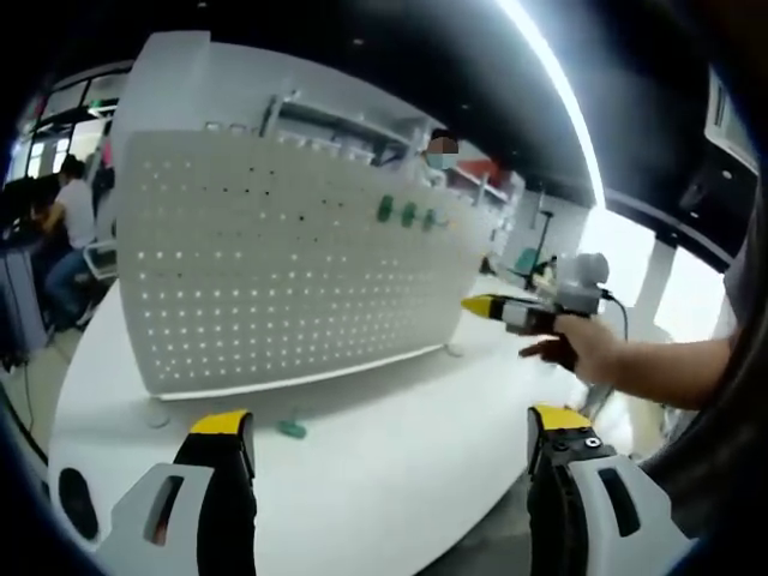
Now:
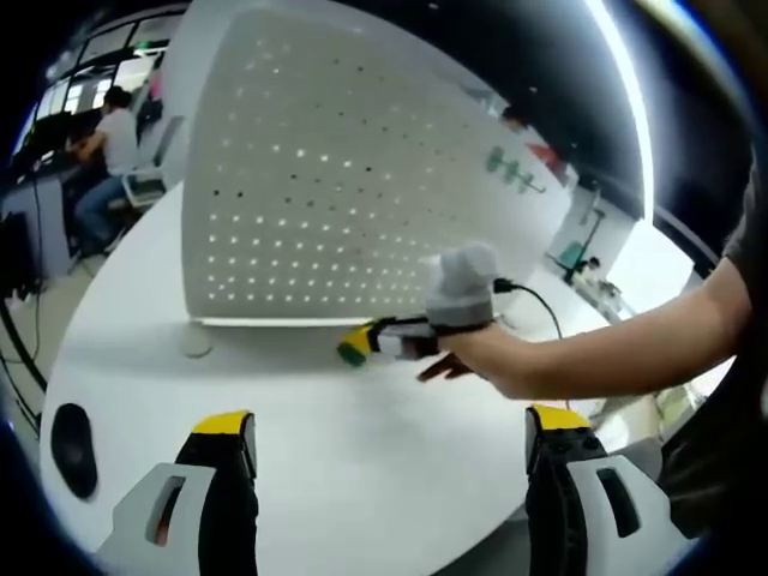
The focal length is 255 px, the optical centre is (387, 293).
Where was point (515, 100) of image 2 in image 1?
[449, 120]
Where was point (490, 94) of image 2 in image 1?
[423, 119]
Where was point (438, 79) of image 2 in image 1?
[305, 151]
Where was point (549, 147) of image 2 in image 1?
[490, 159]
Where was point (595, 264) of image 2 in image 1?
[555, 262]
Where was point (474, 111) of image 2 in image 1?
[350, 169]
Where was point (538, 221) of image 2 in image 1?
[456, 250]
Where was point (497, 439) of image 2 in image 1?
[436, 473]
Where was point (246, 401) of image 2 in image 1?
hidden
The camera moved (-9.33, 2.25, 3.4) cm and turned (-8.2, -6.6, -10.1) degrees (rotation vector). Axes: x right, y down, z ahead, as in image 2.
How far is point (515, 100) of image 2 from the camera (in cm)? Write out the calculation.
Match in image 1: (449, 120)
Lens distortion: too large to triangulate
Estimated depth ~ 242.8 cm
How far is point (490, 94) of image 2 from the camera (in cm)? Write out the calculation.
Match in image 1: (423, 119)
Lens distortion: too large to triangulate
Estimated depth ~ 208.2 cm
